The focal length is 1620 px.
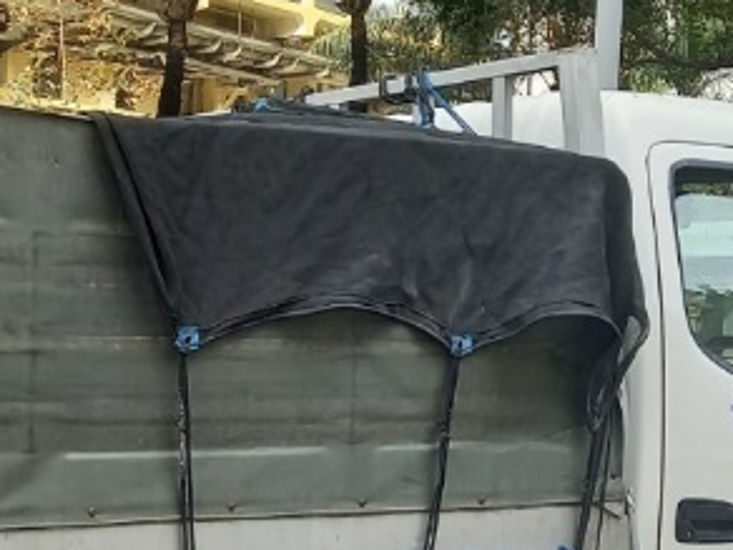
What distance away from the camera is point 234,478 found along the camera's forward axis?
135 inches

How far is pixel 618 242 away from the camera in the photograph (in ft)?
13.7

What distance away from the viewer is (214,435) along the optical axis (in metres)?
3.41

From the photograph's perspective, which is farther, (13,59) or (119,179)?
(13,59)

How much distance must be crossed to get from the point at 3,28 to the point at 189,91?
4.79 meters

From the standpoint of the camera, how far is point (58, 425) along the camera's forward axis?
319cm

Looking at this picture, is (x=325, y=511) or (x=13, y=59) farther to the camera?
(x=13, y=59)

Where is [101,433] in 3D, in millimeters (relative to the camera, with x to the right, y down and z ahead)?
(-533, 319, 3251)

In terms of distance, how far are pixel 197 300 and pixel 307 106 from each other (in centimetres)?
160

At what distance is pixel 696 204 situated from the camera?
14.7 feet

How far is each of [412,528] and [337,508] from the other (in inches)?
8.7

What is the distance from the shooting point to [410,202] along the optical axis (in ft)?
12.3

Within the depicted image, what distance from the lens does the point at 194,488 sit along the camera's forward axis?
3.36 m

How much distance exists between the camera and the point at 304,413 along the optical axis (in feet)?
11.7

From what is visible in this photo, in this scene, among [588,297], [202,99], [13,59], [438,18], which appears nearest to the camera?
[588,297]

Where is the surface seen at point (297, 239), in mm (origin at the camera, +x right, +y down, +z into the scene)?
(-151, -76, 3550)

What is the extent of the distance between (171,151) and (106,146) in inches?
5.5

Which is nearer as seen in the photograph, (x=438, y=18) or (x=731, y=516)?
(x=731, y=516)

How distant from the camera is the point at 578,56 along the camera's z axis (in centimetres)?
435

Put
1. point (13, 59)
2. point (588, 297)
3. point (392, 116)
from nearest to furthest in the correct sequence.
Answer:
1. point (588, 297)
2. point (392, 116)
3. point (13, 59)

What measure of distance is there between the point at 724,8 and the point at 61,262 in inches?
529

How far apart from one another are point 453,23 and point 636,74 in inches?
136

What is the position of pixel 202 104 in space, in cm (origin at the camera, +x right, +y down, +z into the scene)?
(-293, -304, 2912)
